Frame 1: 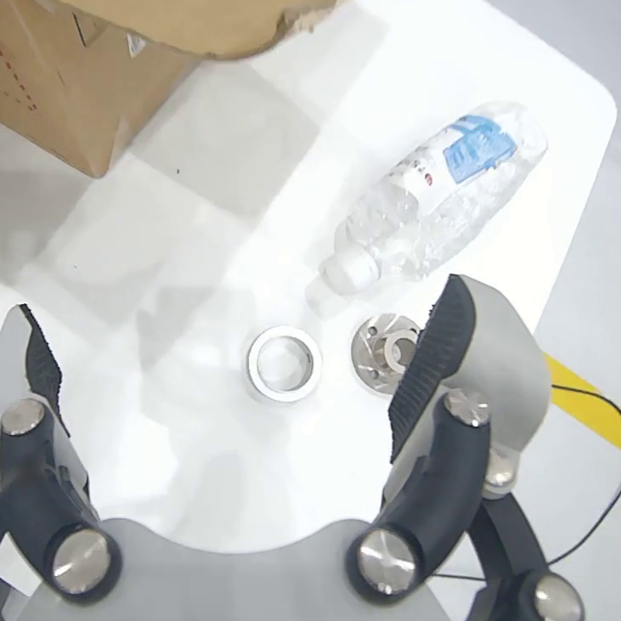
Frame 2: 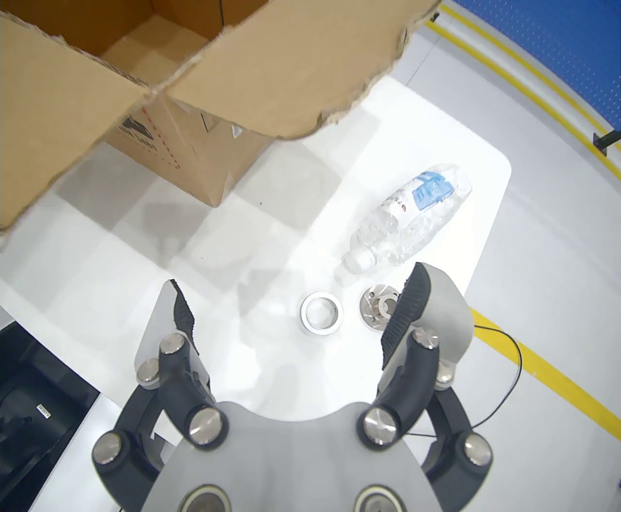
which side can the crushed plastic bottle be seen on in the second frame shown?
Right
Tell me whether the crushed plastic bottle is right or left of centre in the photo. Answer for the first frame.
Right
